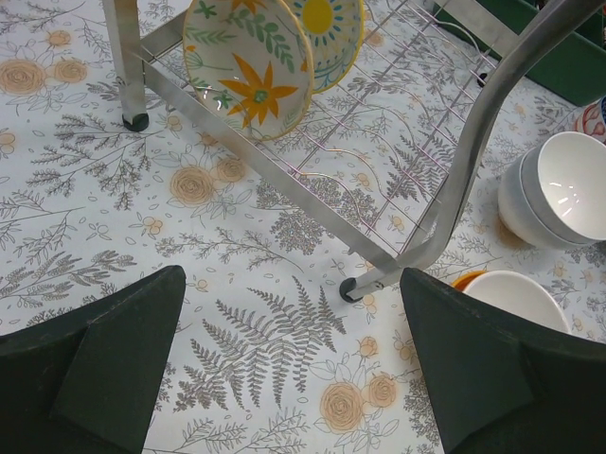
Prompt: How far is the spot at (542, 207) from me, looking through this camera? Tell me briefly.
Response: Looks like 0.361 m.

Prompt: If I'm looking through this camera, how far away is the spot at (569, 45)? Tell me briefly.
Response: 0.489 m.

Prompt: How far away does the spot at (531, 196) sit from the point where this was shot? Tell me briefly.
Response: Roughly 0.368 m.

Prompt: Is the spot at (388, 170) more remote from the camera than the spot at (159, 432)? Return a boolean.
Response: True

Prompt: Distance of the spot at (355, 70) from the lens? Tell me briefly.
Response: Around 0.455 m.

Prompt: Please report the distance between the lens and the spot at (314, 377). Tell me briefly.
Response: It's about 0.319 m away.

